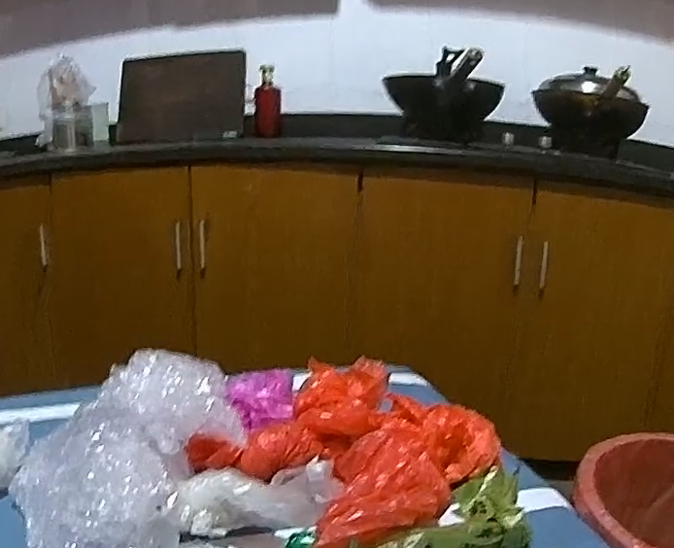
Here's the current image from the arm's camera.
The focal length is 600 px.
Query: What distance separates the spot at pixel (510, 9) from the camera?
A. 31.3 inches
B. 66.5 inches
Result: B. 66.5 inches
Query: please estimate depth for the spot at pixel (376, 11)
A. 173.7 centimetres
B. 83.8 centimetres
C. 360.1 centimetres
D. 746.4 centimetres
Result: A. 173.7 centimetres
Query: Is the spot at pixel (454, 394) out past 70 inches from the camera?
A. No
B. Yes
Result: A. No
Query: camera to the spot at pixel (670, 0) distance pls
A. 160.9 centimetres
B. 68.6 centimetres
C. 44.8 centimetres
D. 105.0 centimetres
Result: A. 160.9 centimetres
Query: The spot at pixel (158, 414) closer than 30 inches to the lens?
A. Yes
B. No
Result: A. Yes
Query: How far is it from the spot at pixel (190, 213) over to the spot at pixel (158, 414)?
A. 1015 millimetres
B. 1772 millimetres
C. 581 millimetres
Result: A. 1015 millimetres
